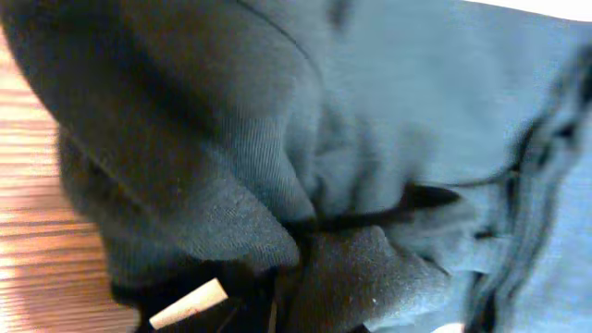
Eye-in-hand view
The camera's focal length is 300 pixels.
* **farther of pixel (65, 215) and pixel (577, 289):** pixel (577, 289)
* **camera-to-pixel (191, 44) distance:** 4.7in
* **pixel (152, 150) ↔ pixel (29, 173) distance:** 2.1in
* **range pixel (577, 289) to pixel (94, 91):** 14.1in
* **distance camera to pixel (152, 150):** 4.5in
